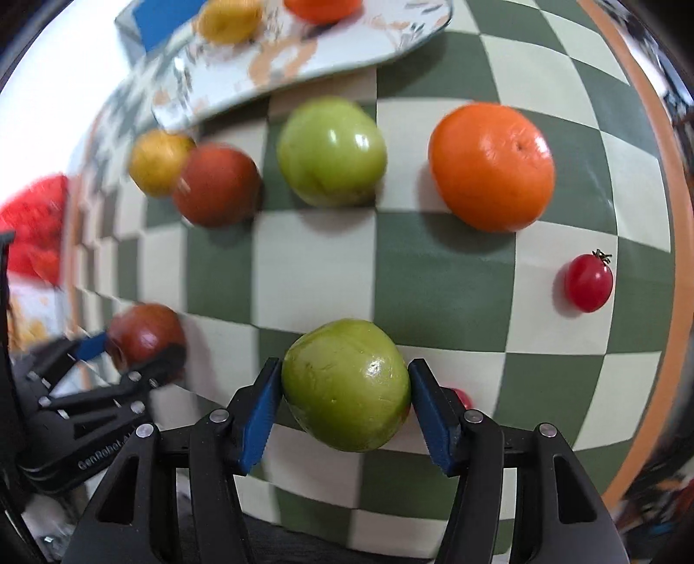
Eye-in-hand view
Operator: depth of the point at (523, 188)
Give it in mm.
Robot: approx. 89 mm
Operator: depth of the point at (476, 424)
Give it in mm.
Robot: approx. 69 mm
Operator: depth of the point at (457, 374)
Give it in mm.
Robot: approx. 143 mm
Operator: depth of the green apple @ (348, 384)
Give it in mm.
Robot: approx. 92 mm
Operator: depth of the point at (486, 107)
Give it in mm.
Robot: approx. 86 mm
Operator: depth of the point at (303, 89)
Give it in mm.
Robot: approx. 154 mm
